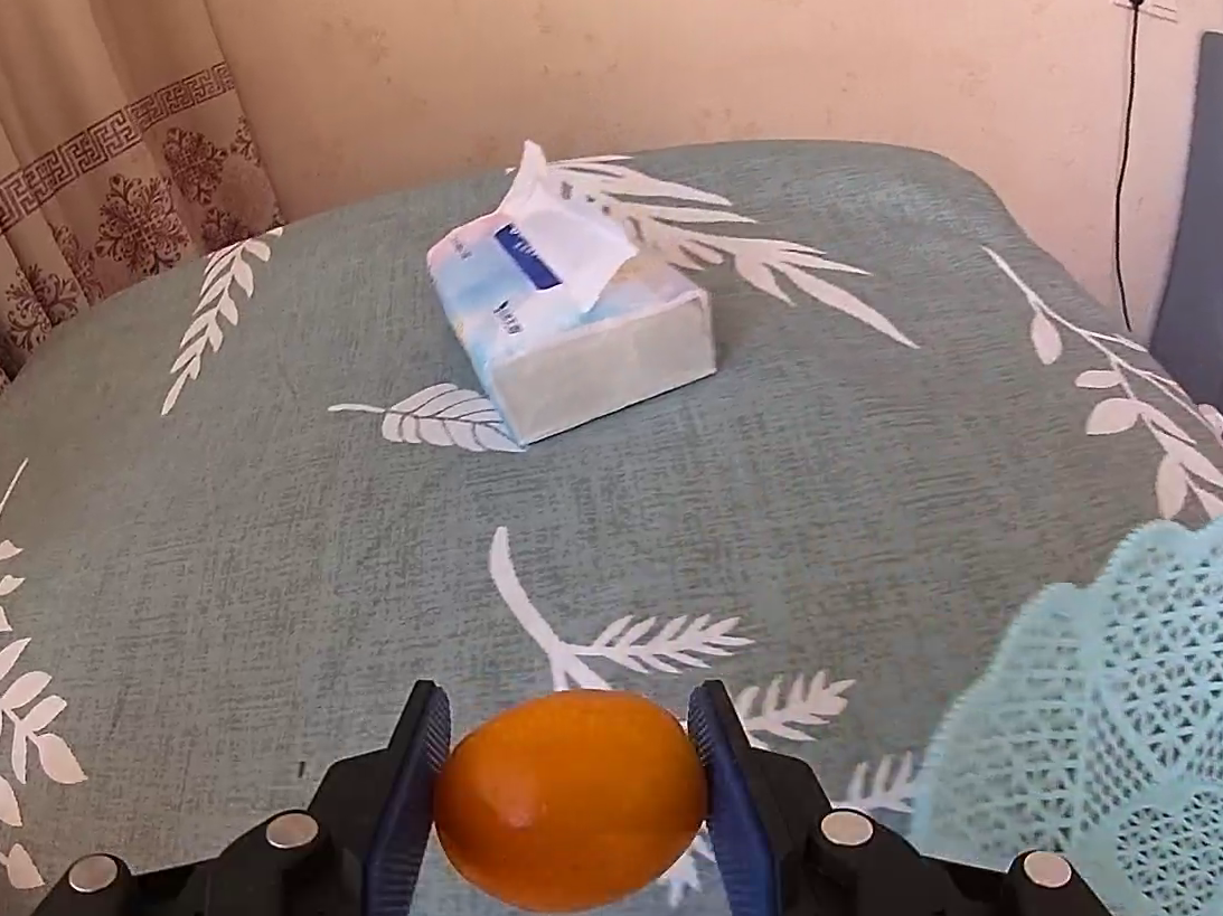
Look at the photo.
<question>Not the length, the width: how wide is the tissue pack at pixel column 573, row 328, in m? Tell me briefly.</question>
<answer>Close to 0.077 m.</answer>
